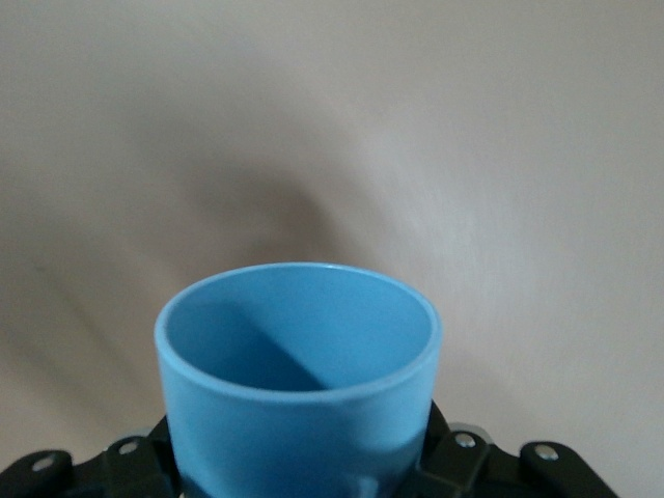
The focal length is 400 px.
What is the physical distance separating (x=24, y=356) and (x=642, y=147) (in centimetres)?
41.6

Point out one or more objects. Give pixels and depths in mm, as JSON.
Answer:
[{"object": "cup", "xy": [299, 374], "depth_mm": 155}]

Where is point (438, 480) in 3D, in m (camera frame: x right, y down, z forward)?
(0.023, 0.051, 0.088)

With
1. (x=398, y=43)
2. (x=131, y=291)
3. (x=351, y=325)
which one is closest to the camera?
(x=351, y=325)

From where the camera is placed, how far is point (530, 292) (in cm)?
24.8

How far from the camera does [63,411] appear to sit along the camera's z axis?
0.277 meters

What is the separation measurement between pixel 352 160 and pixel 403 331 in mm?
135

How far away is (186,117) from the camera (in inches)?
9.56

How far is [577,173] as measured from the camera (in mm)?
236

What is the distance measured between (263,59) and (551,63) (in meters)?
0.167

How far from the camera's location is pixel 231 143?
0.801ft

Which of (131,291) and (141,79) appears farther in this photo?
(131,291)

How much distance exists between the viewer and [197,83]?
0.239 meters

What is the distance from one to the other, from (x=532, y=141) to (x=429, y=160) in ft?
0.201

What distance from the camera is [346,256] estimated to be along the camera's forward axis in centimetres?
25.2

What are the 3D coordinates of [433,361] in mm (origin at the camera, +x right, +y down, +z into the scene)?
(25, 28, 102)

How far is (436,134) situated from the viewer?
9.34 inches

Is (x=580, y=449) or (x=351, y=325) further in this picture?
(x=580, y=449)
